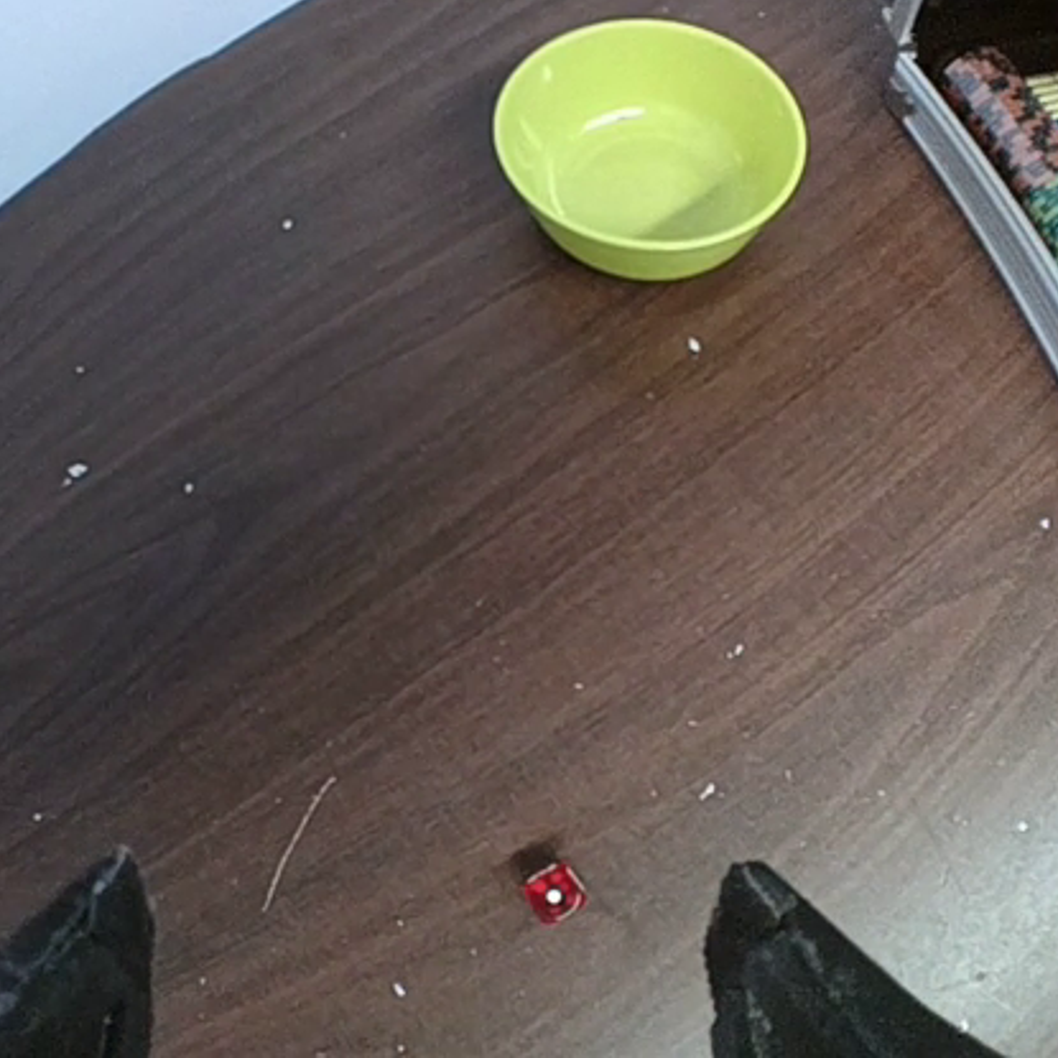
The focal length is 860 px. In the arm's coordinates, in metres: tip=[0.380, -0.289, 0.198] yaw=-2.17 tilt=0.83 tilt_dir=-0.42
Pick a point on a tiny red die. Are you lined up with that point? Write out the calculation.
Tiny red die: at (554, 891)
Spot straight below the gripper: (531, 846)
Gap right in the picture ≈ 0.008 m
Gap up in the picture ≈ -0.015 m
Picture right, in the arm's axes = (cos(yaw), sin(yaw)) = (cos(-2.17), sin(-2.17)) = (-0.564, -0.826)
Picture up, in the arm's axes = (-sin(yaw), cos(yaw)) = (0.826, -0.564)
Move = gap right × picture right + gap up × picture up = 0.008 × (-0.564, -0.826) + (-0.015) × (0.826, -0.564) = (-0.017, 0.002) m
Goal = tip + move = (0.380, -0.289) + (-0.017, 0.002) = (0.363, -0.287) m
Length of the move = √((-0.017)² + 0.002²) = 0.017 m
Lined up (within 0.02 m)? 0.017 < 0.02, so yes
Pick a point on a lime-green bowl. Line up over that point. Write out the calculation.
Lime-green bowl: at (648, 138)
Spot straight below the gripper: (531, 846)
Gap right in the picture ≈ 0.060 m
Gap up in the picture ≈ 0.265 m
Picture right, in the arm's axes = (cos(yaw), sin(yaw)) = (cos(-2.17), sin(-2.17)) = (-0.564, -0.826)
Picture up, in the arm's axes = (-sin(yaw), cos(yaw)) = (0.826, -0.564)
Move = gap right × picture right + gap up × picture up = 0.060 × (-0.564, -0.826) + 0.265 × (0.826, -0.564) = (0.185, -0.199) m
Goal = tip + move = (0.380, -0.289) + (0.185, -0.199) = (0.565, -0.488) m
Length of the move = √(0.185² + (-0.199)²) = 0.272 m
Already lined up (within 0.02 m)? 0.272 ≥ 0.02, so no
